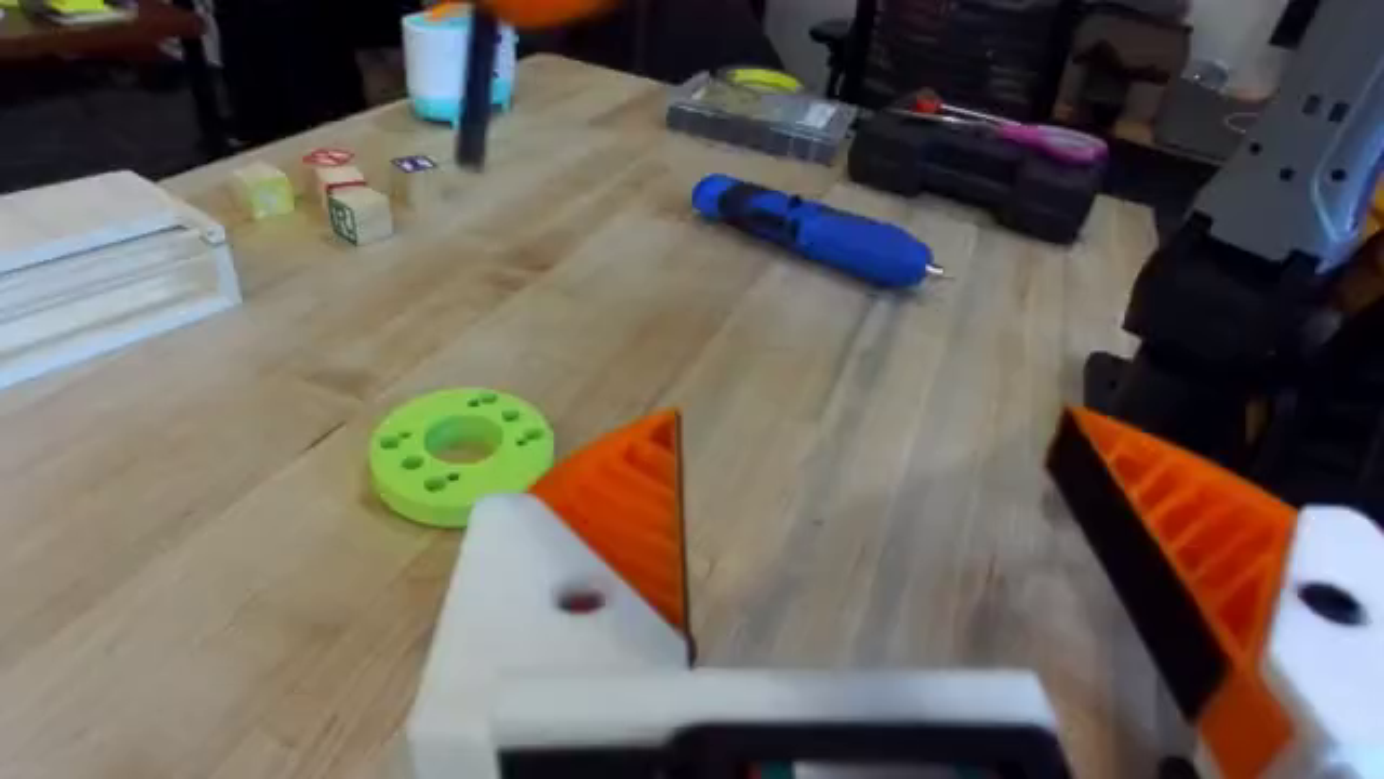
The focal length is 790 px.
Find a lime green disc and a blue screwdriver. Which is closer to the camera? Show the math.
Lime green disc: pixel (455, 451), depth ≈ 40.6 cm
Blue screwdriver: pixel (812, 228), depth ≈ 62.2 cm
Compare the depths: 40.6 < 62.2
Closer to the camera: lime green disc
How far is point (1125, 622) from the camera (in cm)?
37.6
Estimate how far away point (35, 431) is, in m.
0.387
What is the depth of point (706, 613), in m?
0.351
